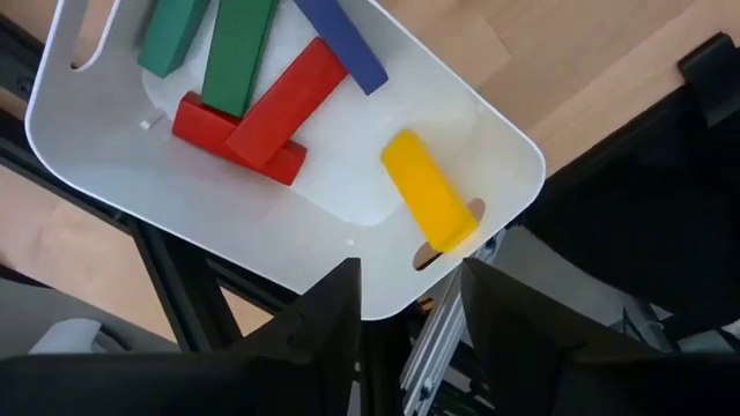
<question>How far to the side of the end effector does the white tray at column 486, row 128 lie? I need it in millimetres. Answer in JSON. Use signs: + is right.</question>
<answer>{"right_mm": 58}</answer>
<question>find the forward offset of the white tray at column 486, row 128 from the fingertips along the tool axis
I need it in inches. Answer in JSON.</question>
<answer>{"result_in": 5.2}</answer>
